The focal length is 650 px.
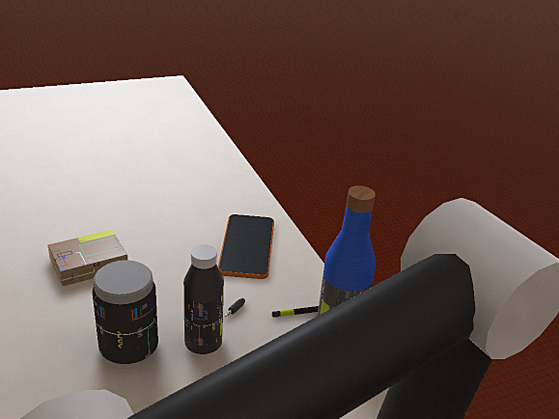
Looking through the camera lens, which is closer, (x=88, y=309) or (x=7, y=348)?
(x=7, y=348)

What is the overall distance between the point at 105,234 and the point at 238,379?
711 mm

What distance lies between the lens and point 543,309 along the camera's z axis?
1.177 ft

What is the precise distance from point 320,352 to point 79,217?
2.659 ft

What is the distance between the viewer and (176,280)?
3.056ft

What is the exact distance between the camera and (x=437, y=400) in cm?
38.8

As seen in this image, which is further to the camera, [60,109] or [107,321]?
[60,109]

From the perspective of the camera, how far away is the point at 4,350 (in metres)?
0.798

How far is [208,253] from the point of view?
75.6 centimetres

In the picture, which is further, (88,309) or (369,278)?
(88,309)

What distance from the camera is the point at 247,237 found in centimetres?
101.9

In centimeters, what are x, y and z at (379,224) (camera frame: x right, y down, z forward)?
(38.2, 5.7, 247.9)

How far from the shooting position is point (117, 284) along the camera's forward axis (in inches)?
29.36

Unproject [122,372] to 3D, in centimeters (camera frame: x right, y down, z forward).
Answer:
(-18.8, 19.4, 78.1)

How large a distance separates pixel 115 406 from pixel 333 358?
0.103 m

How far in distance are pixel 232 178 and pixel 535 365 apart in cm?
122.1

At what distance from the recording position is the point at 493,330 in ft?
1.113
